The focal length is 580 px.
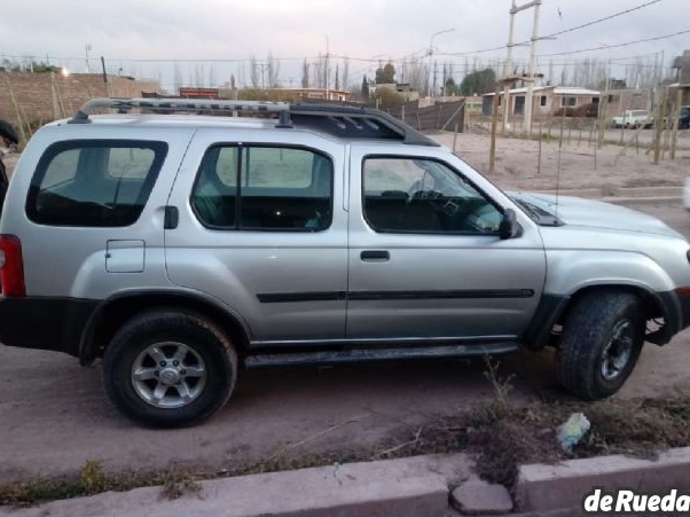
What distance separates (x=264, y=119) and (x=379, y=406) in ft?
6.60

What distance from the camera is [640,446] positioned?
3080 mm

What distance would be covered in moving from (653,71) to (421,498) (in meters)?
85.1

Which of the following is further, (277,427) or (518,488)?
(277,427)

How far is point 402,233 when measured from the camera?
3454 millimetres

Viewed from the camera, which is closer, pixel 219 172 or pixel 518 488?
pixel 518 488

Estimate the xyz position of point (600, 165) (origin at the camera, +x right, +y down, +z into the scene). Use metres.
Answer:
(7.15, -2.60, 16.11)

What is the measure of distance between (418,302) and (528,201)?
1538 mm

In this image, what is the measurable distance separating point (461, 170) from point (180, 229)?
1.70m

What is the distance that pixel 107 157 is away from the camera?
10.7ft

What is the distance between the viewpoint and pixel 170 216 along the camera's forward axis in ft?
10.5

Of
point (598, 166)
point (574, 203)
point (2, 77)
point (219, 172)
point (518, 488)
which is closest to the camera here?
point (518, 488)

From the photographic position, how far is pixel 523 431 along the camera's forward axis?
3130 mm

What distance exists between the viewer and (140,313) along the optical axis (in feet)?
10.8

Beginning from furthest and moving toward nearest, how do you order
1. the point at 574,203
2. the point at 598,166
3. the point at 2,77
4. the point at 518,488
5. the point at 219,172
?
the point at 2,77
the point at 598,166
the point at 574,203
the point at 219,172
the point at 518,488

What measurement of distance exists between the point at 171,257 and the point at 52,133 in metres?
0.96

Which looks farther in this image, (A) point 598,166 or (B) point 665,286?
(A) point 598,166

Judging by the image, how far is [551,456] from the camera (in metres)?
2.98

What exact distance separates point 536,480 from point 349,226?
165 cm

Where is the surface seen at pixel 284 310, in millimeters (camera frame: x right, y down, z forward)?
(-351, 301, 3385)

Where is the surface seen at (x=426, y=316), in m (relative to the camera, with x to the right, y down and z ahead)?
(0.50, 0.36, 3.54)

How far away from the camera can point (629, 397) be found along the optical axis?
3845 mm

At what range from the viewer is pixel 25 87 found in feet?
94.9
